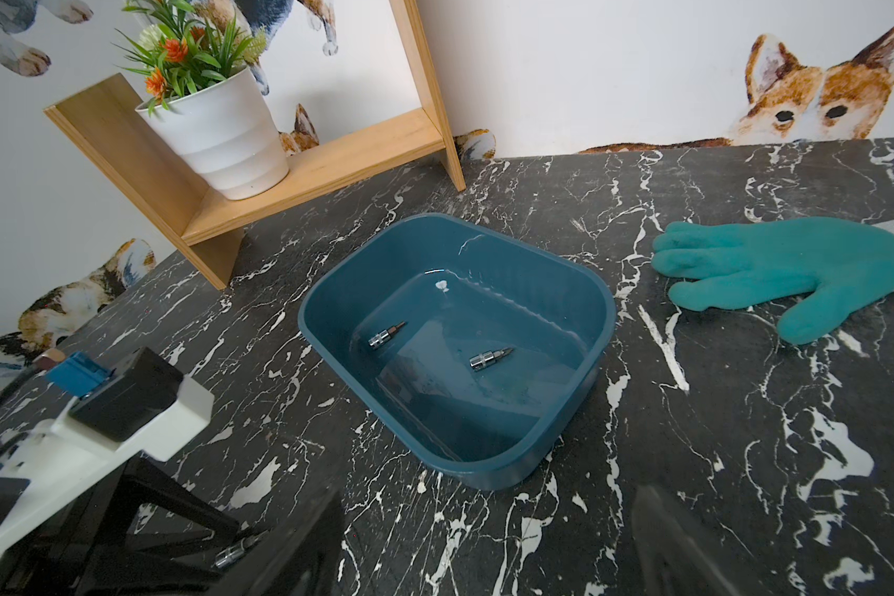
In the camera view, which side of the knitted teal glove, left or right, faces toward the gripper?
Left
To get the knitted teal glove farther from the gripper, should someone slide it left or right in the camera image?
Right
